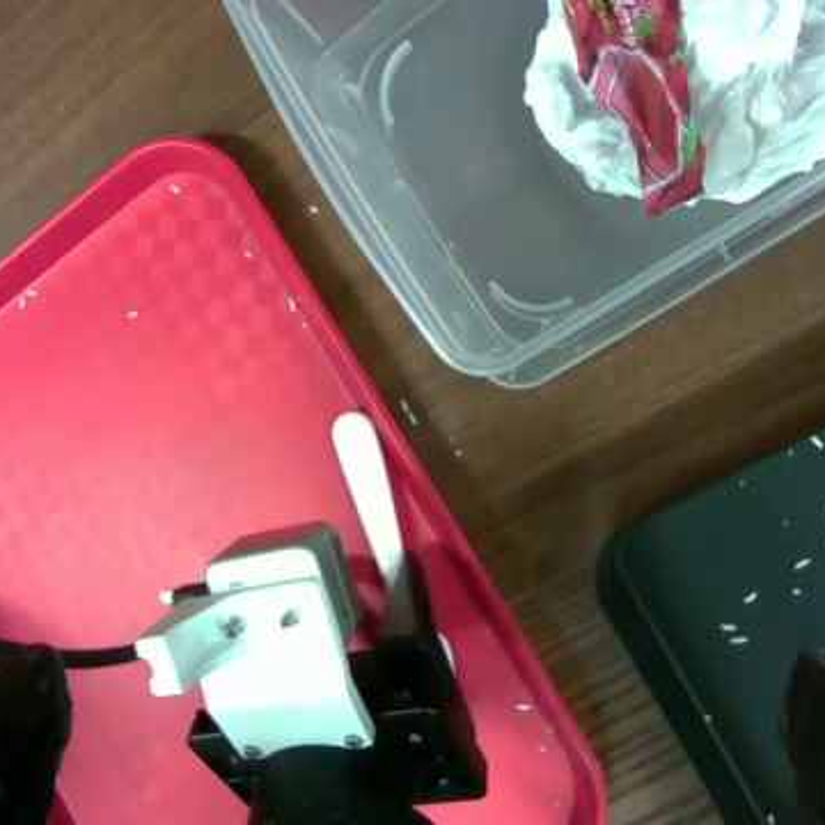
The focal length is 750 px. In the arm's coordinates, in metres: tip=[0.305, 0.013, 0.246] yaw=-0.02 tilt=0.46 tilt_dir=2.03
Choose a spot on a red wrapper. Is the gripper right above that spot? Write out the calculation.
Red wrapper: at (626, 79)
Where the gripper would land: (551, 473)
Offset right in the image: about 0.032 m
Offset up in the image: about 0.164 m
Image right, in the arm's axes = (cos(yaw), sin(yaw)) = (cos(-0.02), sin(-0.02)) = (1.000, -0.020)
Image up, in the arm's axes = (-sin(yaw), cos(yaw)) = (0.020, 1.000)
Move = offset right * image right + offset up * image up = 0.032 * (1.000, -0.020) + 0.164 * (0.020, 1.000) = (0.035, 0.163) m
Goal = tip + move = (0.305, 0.013) + (0.035, 0.163) = (0.340, 0.176) m
Distance to move = sqrt(0.035^2 + 0.163^2) = 0.167 m
Lined up (within 0.02 m)? 0.167 >= 0.02, so no
